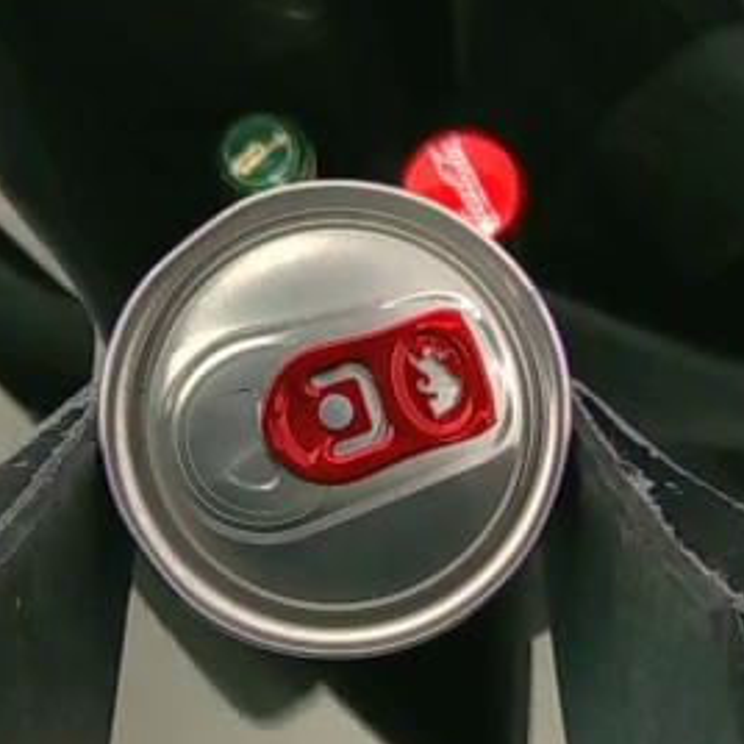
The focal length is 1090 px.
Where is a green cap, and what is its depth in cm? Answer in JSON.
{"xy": [267, 151], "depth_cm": 30.3}
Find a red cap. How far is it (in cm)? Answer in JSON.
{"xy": [462, 173], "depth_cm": 23.2}
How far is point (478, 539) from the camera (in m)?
0.12
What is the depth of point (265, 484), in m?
0.12
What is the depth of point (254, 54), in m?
0.28
